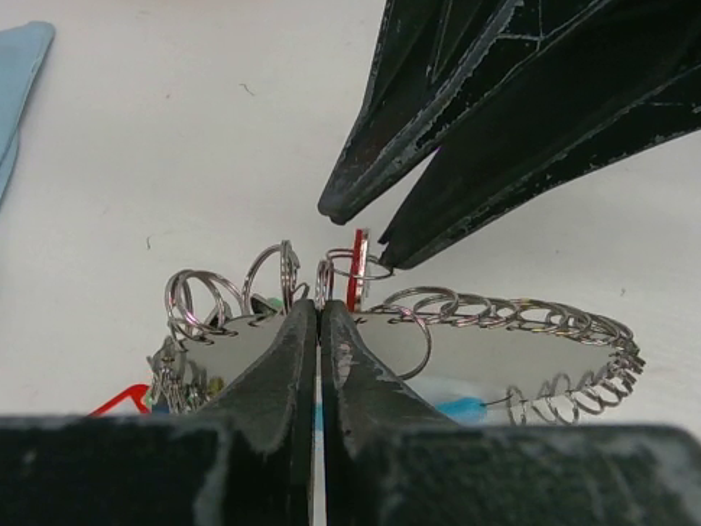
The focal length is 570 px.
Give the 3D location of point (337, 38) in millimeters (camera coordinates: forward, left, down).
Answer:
(417, 10, -169)

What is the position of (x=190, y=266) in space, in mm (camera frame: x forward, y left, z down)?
(323, 93, 2)

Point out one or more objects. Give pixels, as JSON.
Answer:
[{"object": "keyring", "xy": [515, 320]}, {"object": "red tag", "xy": [360, 272]}]

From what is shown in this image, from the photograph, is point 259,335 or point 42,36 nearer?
point 259,335

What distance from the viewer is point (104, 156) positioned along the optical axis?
1.219ft

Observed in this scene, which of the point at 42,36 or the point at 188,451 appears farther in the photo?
the point at 42,36

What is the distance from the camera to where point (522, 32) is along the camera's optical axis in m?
0.101

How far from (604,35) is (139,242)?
28.5 cm

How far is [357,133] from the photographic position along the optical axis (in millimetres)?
136

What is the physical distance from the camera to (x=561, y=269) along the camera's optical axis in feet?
1.008

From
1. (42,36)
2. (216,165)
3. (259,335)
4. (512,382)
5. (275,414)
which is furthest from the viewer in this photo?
(42,36)

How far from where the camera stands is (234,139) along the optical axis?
371 millimetres

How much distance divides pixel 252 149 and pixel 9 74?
20.3cm

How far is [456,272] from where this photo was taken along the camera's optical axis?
311 millimetres

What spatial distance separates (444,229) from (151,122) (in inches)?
12.39

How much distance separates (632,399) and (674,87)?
20.4 cm

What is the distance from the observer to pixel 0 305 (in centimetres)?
31.8

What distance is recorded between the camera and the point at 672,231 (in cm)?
31.5
